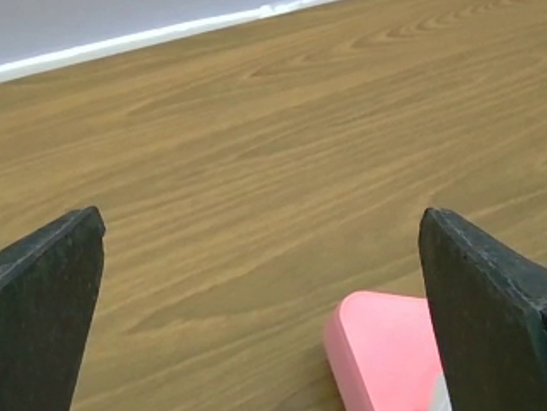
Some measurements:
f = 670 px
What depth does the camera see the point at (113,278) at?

The camera is 37.8 centimeters from the point at (113,278).

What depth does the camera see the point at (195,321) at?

The camera is 36.4 centimeters from the point at (195,321).

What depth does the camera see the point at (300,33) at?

The camera is 53.9 centimeters from the point at (300,33).

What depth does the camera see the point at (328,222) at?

The camera is 41.2 centimeters from the point at (328,222).

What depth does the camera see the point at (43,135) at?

The camera is 44.9 centimeters from the point at (43,135).

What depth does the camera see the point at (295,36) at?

The camera is 53.5 centimeters from the point at (295,36).

